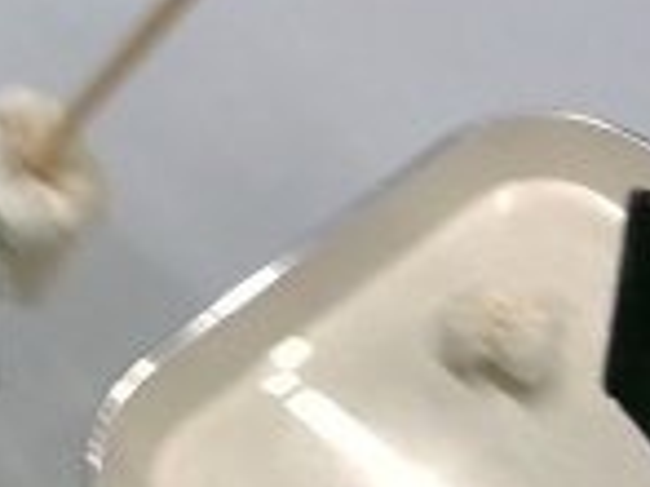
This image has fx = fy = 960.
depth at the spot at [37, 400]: 24 centimeters.
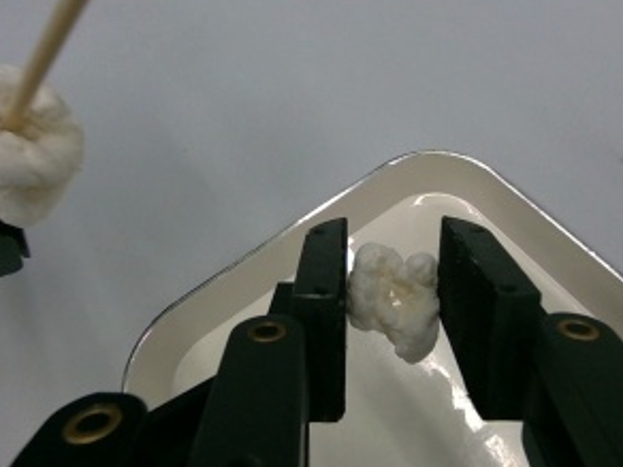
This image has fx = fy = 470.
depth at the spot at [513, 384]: 7 centimeters.
